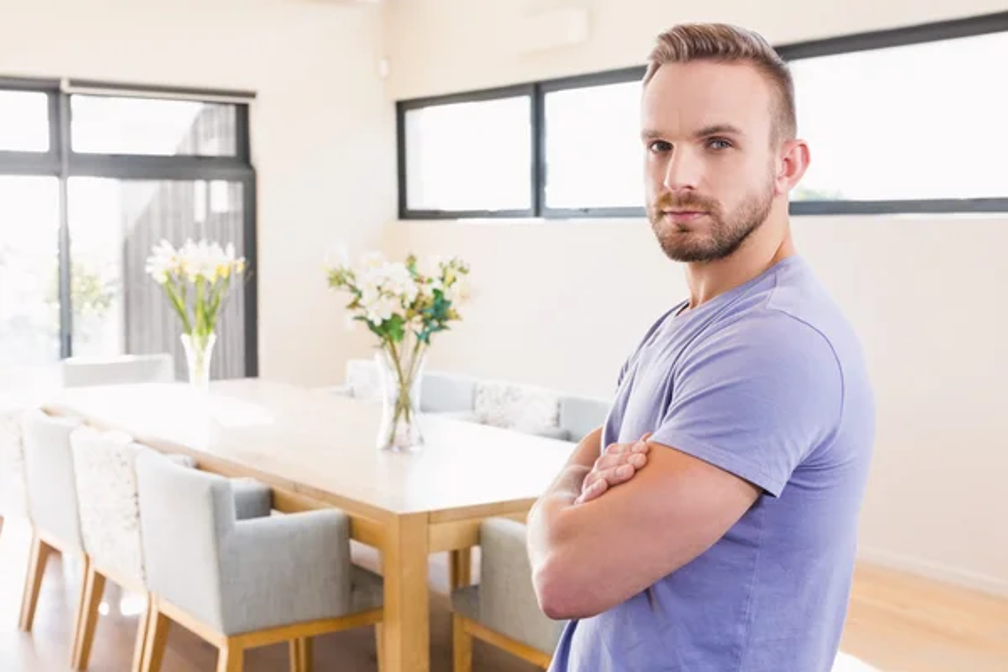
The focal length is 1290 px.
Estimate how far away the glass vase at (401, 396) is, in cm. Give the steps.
Edges: (402, 342), (398, 451)
True size ≈ 33.6 cm
Apparent size = √((402 - 398)² + (451 - 342)²) = 109 px
Distance = focal length × true size / apparent size = 1290 × 33.6 / 109 = 397.7 cm
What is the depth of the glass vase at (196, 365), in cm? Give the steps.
Edges: (197, 336), (198, 391)
True size ≈ 22.3 cm
Apparent size = √((198 - 197)² + (391 - 336)²) = 55 px
Distance = focal length × true size / apparent size = 1290 × 22.3 / 55 = 523.0 cm
